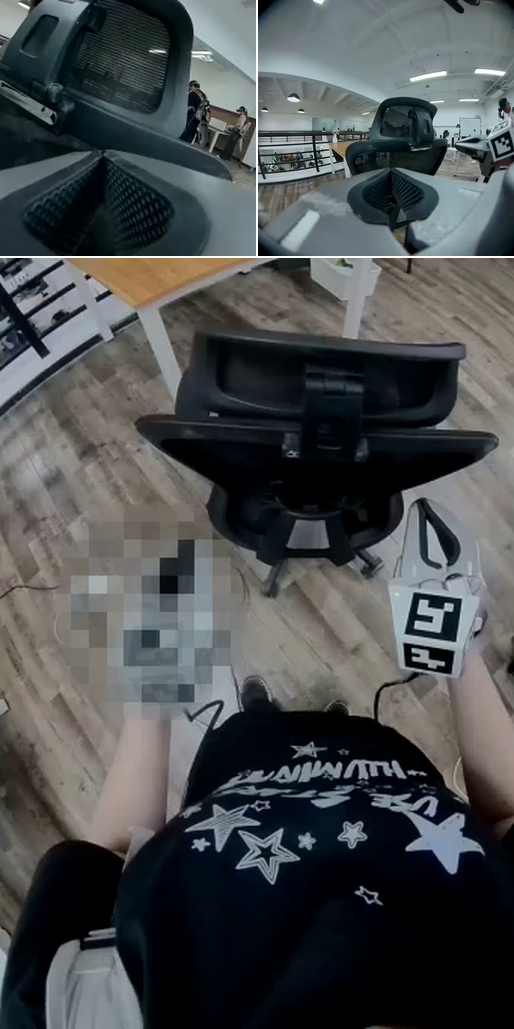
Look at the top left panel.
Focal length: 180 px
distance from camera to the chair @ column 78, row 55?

I'd estimate 20.9 cm.

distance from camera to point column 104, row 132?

I'd estimate 20.8 cm.

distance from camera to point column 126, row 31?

I'd estimate 20.4 cm.

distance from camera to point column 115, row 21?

I'd estimate 19.7 cm.

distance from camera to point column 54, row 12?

I'd estimate 15.7 cm.

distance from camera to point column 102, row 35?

I'd estimate 20.3 cm.

